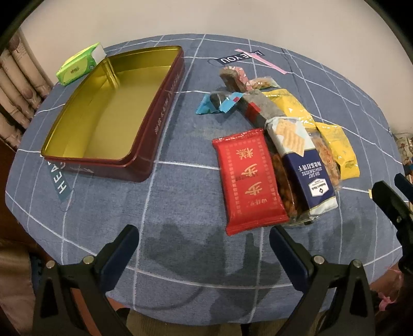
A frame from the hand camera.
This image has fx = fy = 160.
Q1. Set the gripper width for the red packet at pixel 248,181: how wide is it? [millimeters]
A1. 55 mm

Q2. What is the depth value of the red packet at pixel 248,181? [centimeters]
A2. 15.2 cm

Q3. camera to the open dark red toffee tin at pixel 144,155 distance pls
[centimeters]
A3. 15.1 cm

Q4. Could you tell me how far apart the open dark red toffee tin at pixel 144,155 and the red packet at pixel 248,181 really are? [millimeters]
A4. 106 mm

